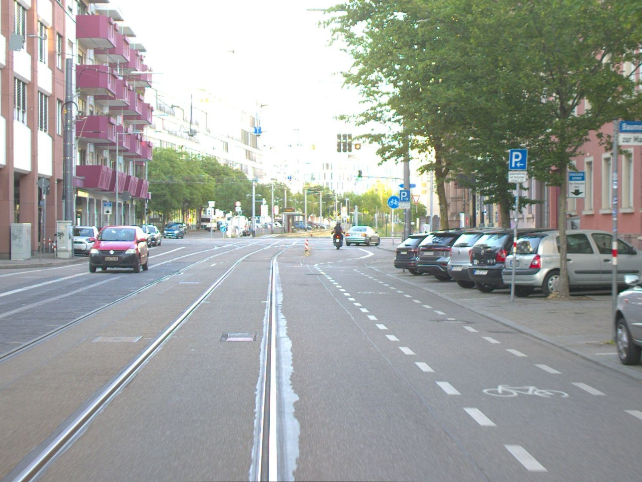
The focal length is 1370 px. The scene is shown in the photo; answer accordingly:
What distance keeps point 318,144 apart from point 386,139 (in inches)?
1148

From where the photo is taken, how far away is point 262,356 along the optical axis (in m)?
15.8

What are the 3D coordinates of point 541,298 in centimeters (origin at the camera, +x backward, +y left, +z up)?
(-2855, -457, -118)

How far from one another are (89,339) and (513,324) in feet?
24.8

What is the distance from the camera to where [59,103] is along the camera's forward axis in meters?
68.6

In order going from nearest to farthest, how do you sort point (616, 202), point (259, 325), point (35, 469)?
1. point (35, 469)
2. point (259, 325)
3. point (616, 202)

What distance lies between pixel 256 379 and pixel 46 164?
51.1 m

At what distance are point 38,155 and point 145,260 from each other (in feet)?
58.6

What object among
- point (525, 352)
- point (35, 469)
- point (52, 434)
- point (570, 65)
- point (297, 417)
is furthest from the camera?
point (570, 65)

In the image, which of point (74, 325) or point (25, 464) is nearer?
point (25, 464)

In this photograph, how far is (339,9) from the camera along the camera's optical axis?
121ft

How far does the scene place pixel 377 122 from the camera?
46003 millimetres

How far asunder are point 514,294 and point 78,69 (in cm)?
4632

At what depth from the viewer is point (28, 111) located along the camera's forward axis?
60.2 meters

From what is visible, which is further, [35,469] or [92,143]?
[92,143]

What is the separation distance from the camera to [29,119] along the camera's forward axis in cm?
6010

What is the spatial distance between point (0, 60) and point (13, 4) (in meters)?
5.10

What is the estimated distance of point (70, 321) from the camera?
70.6 feet

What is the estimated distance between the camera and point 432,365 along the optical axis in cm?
1539

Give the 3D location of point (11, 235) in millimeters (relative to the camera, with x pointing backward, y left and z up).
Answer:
(-56844, 12865, 242)

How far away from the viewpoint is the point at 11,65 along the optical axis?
185 ft

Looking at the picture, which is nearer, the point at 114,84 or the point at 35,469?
the point at 35,469

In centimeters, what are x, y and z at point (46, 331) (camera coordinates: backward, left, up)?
(-1951, 391, -127)
